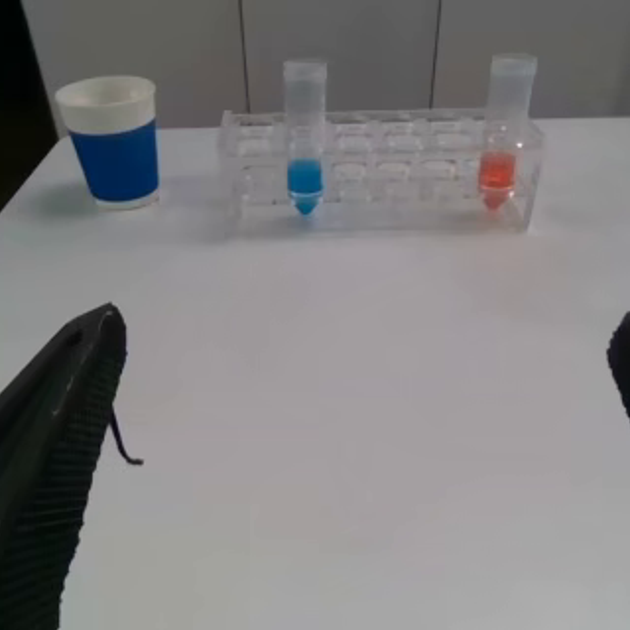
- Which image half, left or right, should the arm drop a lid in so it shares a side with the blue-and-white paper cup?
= left
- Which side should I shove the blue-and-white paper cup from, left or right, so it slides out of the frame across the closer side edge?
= right
